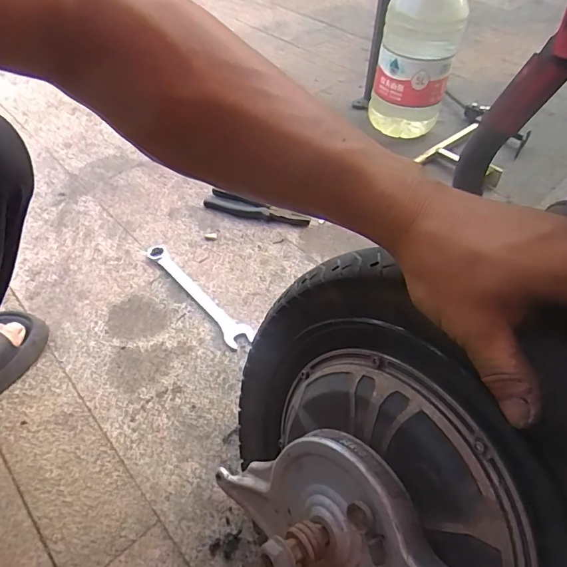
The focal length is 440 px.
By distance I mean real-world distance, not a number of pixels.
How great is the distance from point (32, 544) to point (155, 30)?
0.502m

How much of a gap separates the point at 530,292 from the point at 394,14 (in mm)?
843

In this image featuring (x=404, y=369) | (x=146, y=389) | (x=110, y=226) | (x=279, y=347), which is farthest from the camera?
(x=110, y=226)

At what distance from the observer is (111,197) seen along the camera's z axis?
81.1cm

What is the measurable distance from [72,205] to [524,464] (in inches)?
31.17

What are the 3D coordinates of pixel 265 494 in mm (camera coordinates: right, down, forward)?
(-14, 164, 340)

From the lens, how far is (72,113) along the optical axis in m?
0.987

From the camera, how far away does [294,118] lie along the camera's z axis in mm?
217

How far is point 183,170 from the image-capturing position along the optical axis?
0.261 metres

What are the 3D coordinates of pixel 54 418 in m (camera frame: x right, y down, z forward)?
(-0.282, 0.166, 0.538)

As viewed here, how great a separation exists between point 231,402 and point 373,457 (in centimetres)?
31.2

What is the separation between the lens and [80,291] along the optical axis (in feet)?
2.187

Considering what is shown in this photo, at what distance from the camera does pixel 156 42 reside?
213mm

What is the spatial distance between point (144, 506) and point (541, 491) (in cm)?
40.3

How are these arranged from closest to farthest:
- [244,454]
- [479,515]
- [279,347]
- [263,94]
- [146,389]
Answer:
[263,94], [479,515], [279,347], [244,454], [146,389]

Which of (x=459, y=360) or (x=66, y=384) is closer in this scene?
(x=459, y=360)

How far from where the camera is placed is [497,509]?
9.51 inches

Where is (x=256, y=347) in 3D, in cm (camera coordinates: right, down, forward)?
(-2.5, 6.0, 41.0)

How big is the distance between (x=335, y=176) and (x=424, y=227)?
5.0 cm

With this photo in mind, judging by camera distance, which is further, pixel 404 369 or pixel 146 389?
pixel 146 389

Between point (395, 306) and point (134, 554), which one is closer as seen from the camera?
point (395, 306)

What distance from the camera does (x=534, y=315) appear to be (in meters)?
0.201

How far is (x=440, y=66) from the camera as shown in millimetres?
893
